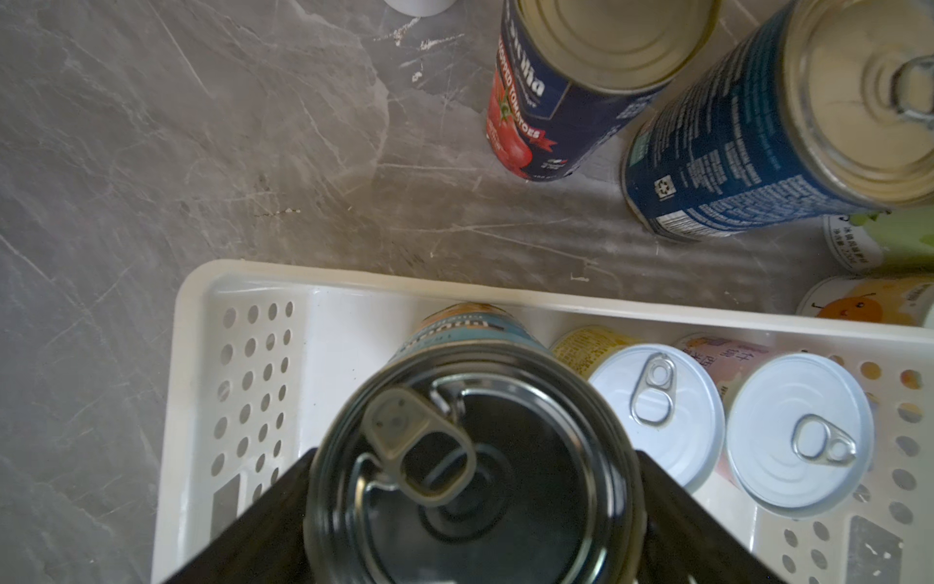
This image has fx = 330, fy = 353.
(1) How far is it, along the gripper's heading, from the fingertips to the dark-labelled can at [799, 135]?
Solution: About 2.3 in along the axis.
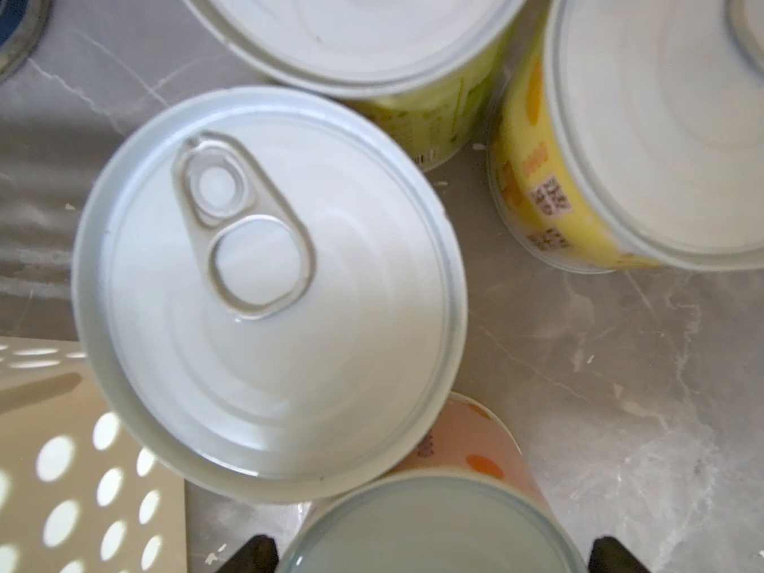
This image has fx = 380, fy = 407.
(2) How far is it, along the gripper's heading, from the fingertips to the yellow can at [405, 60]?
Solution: About 1.0 in along the axis.
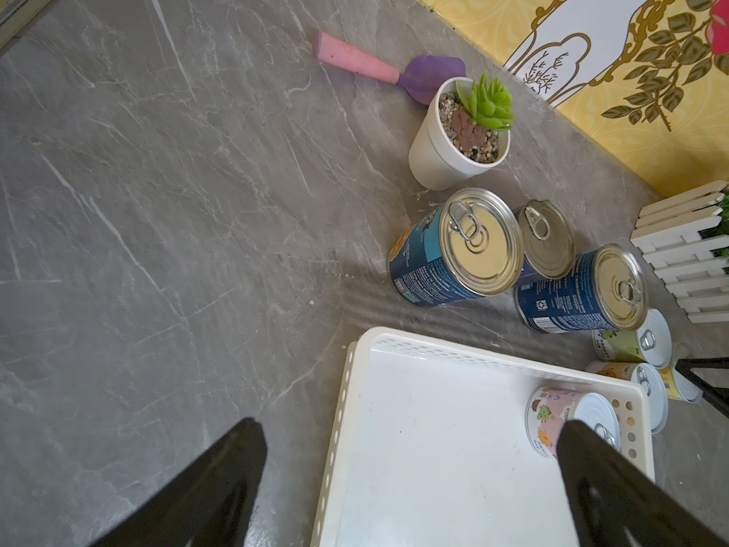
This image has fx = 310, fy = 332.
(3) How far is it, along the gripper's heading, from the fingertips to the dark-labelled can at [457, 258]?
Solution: About 6.1 in along the axis.
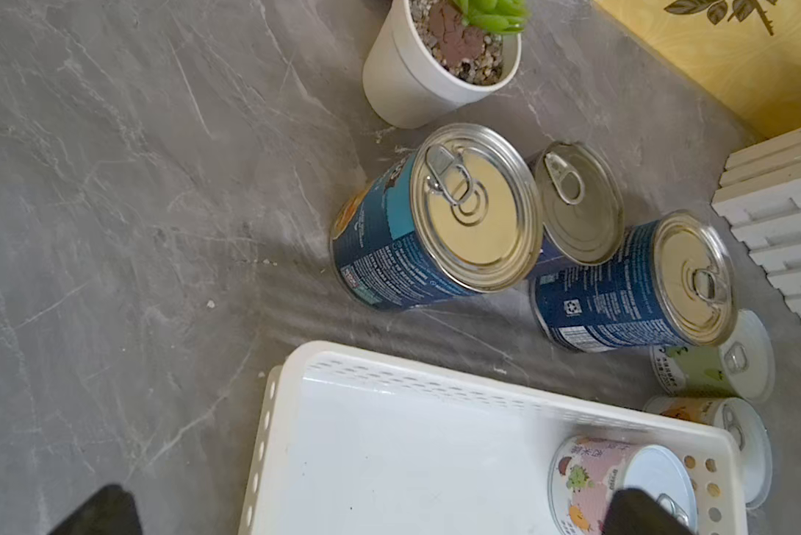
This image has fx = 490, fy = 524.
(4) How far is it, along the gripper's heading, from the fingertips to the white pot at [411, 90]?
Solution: About 10.7 in along the axis.
